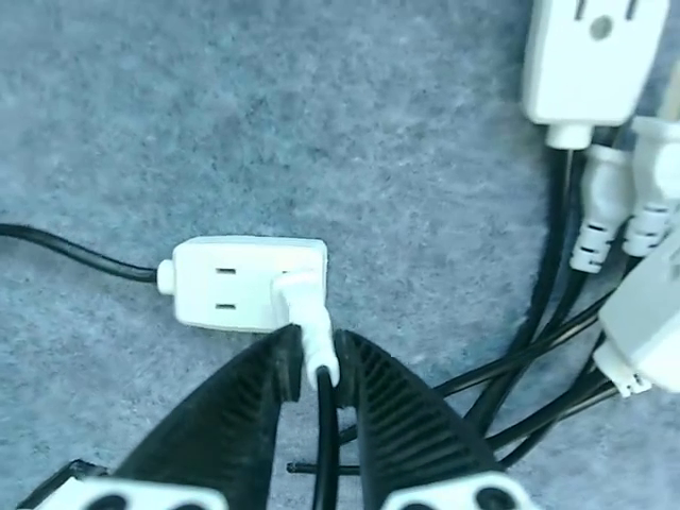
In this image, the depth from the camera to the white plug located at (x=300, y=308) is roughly 5 in.
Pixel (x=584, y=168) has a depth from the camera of 5 in.
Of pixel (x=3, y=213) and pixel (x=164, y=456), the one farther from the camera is pixel (x=3, y=213).
